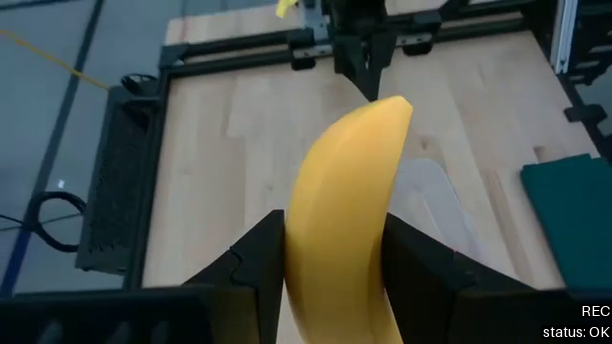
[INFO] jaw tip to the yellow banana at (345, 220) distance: 2.7 cm.
